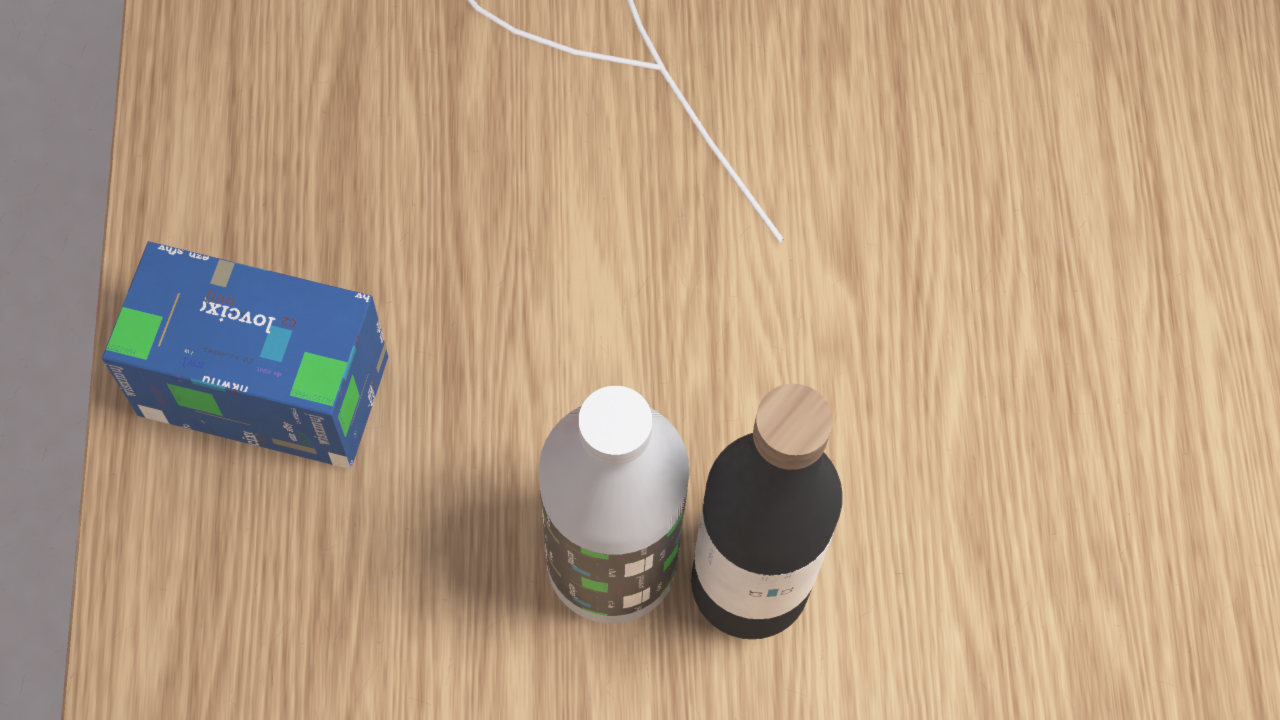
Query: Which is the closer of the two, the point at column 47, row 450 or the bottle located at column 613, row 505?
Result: bottle located at column 613, row 505
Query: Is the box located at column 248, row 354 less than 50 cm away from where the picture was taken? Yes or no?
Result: no
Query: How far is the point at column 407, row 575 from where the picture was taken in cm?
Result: 95.8
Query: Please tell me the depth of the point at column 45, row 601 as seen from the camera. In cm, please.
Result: 178.2
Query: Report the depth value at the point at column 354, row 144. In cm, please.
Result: 105.1
